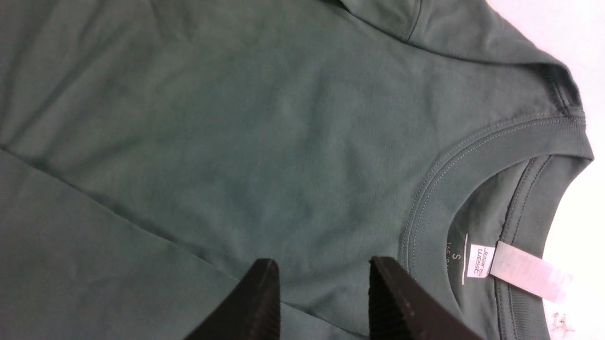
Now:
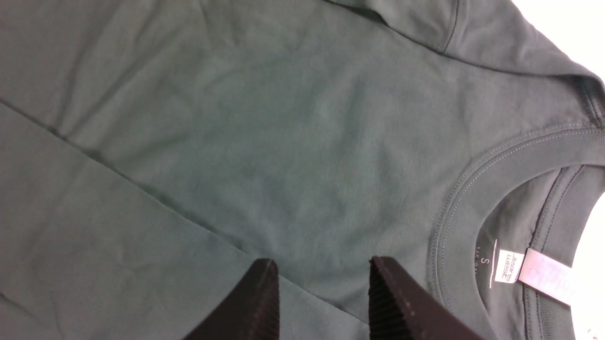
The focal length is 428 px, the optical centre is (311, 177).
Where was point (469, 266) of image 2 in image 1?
[441, 262]
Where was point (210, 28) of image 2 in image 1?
[159, 22]
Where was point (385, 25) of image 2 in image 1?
[347, 12]
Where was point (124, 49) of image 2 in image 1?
[66, 47]
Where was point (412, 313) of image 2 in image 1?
on the gripper
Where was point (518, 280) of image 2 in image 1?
[489, 274]
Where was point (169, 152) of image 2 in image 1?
[121, 158]
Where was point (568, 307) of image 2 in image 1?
[539, 298]
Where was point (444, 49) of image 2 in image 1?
[409, 37]
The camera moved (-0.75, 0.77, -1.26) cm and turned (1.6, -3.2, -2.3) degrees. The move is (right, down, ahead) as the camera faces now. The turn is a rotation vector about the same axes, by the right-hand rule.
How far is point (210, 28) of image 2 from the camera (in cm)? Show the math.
Same point in image 1: (159, 22)
Lens distortion: small
Corrected for the turn = (159, 22) rotated by (-1.6, 3.2, 2.3) degrees = (193, 33)
Shift in x = 193 − 210 = -17 px
Pixels from centre = 193 − 311 = -118 px
Depth = (focal length × move right − pixels from centre × move ahead) / shift = (428 × (-0.75) − (-118) × (-1.26)) / (-17) = (-321 − 148.68) / (-17) = -469.68 / (-17) = 27.6 cm
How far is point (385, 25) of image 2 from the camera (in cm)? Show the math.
Same point in image 1: (347, 12)
Lens distortion: small
Corrected for the turn = (347, 12) rotated by (-1.6, 3.2, 2.3) degrees = (377, 27)
Shift in x = 377 − 385 = -8 px, too small to triangulate
Estimated depth ≈ 29.1 cm
